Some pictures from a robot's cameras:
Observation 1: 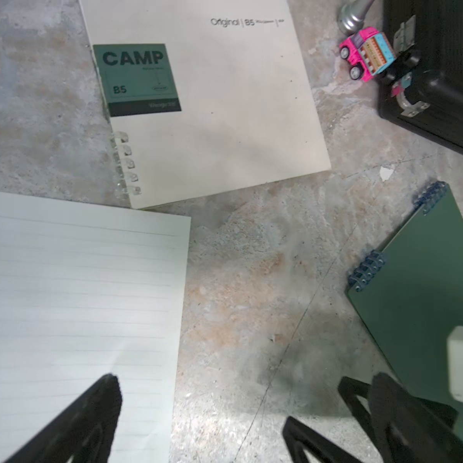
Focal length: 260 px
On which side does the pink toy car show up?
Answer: right
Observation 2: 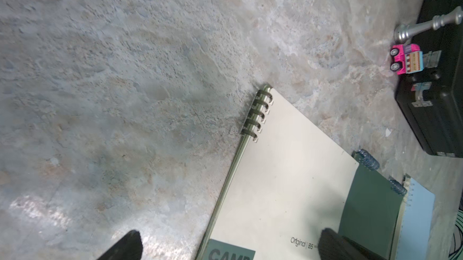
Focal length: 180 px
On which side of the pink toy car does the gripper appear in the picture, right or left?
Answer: left
